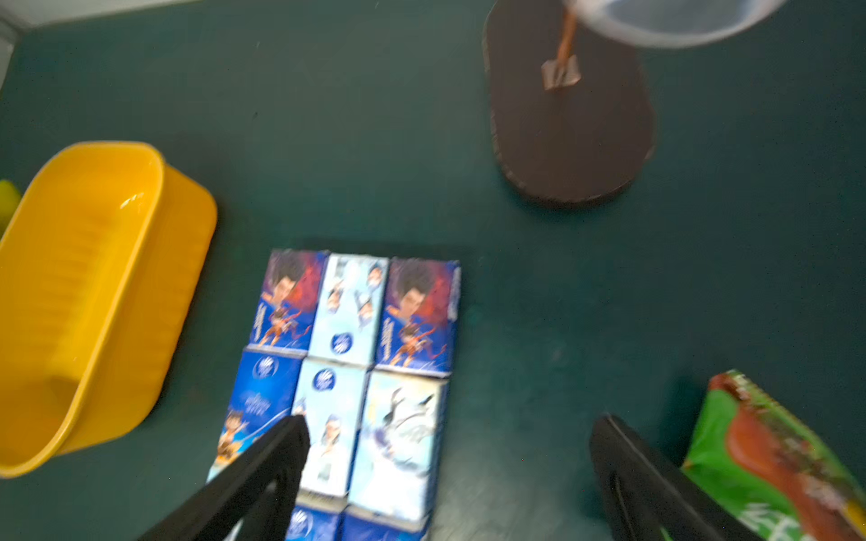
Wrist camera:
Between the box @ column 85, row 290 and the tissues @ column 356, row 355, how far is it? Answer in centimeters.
about 31.7 centimeters

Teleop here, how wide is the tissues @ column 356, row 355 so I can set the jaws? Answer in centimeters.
about 5.3 centimeters

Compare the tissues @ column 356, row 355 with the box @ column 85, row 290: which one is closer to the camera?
the tissues

